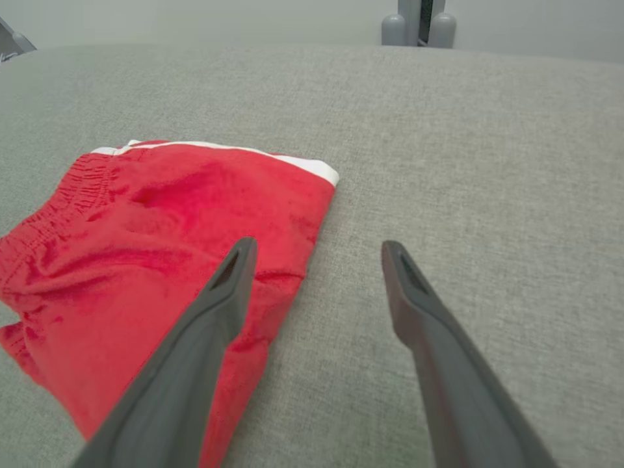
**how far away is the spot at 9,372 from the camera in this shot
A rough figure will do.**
Close to 18 centimeters.

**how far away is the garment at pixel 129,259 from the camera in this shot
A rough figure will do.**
Close to 15 centimeters.

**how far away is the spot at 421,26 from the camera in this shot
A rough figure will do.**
Close to 51 centimeters.

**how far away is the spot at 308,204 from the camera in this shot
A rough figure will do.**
Close to 17 centimeters.

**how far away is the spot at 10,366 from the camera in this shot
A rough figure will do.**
Close to 18 centimeters.

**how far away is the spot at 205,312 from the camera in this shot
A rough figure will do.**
Close to 8 centimeters.

